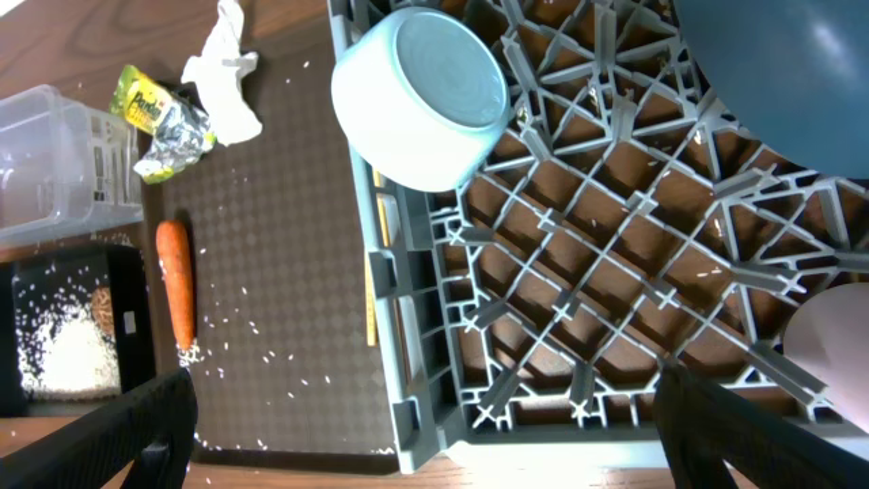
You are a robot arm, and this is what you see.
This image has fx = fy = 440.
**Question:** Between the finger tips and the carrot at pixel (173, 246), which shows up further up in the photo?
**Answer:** the carrot at pixel (173, 246)

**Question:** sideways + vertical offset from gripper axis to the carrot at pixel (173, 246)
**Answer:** 26.5 centimetres to the left / 11.8 centimetres down

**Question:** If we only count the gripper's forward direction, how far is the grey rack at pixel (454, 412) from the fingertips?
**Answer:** about 17.7 centimetres

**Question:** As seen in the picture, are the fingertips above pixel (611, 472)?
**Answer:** yes

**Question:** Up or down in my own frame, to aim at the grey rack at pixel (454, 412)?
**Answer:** down

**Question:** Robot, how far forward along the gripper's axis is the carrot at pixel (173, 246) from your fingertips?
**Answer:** about 33.1 centimetres

